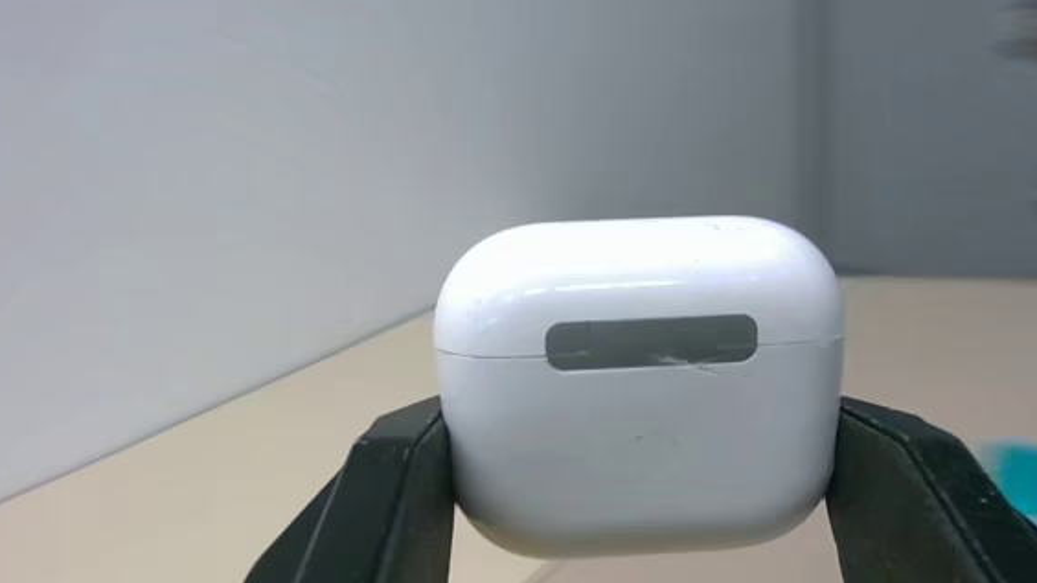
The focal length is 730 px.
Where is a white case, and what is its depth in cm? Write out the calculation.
Pixel: (640, 368)
Edge pixels: (442, 394), (839, 376)
Size in pixels = √((839 − 442)² + (394 − 376)²) = 397 px
Physical size ≈ 4.7 cm
Depth = focal length × physical size / size in pixels = 730 × 4.7 / 397 = 8.6 cm
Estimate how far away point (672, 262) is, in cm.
8.2
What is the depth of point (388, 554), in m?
0.07
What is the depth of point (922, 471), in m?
0.07
